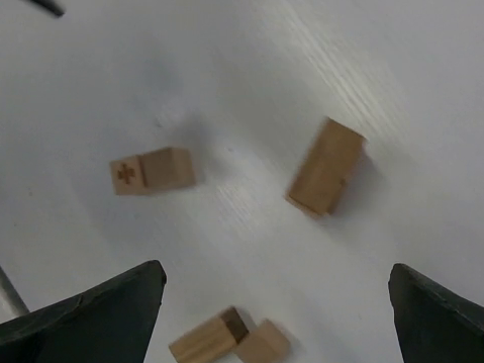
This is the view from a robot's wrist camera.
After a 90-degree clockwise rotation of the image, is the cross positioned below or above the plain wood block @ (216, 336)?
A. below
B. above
B
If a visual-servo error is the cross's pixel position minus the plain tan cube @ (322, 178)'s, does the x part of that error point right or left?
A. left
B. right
A
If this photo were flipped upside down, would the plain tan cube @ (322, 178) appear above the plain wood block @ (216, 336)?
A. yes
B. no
B
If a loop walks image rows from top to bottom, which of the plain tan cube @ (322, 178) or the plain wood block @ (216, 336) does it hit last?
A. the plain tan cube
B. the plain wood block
B
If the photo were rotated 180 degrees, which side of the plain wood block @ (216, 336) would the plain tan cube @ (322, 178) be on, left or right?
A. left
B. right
A
